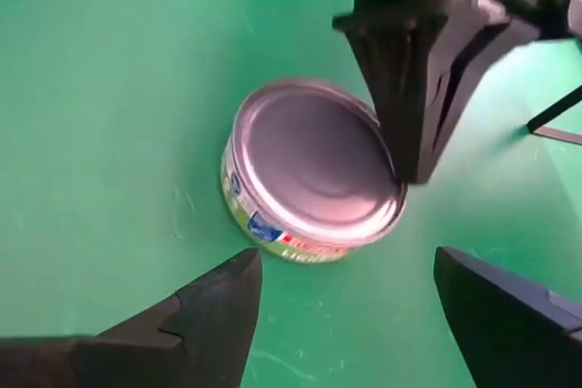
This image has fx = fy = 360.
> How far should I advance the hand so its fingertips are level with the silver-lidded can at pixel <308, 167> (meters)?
0.051 m
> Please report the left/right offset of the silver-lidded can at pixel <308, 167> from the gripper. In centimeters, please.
left: 1.5 cm
